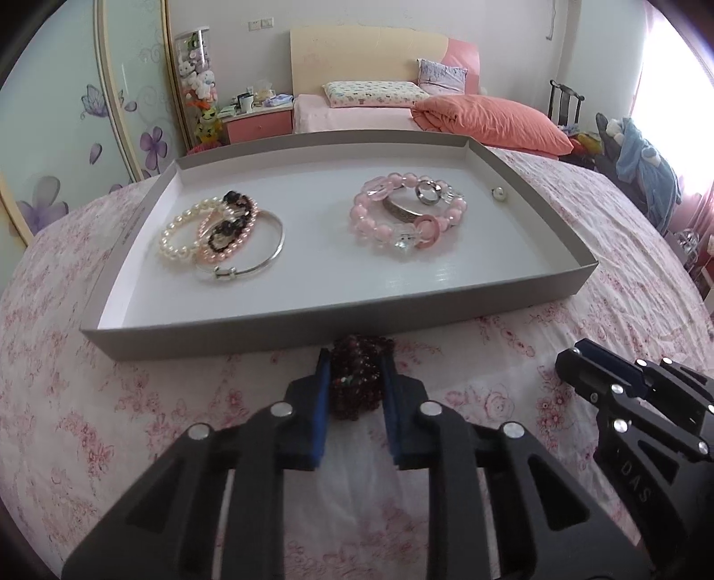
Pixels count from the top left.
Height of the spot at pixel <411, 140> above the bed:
2 cm.
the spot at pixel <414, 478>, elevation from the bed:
0 cm.
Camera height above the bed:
12 cm.
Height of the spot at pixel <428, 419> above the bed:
5 cm.
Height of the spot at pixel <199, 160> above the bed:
2 cm.
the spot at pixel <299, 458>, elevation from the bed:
5 cm.
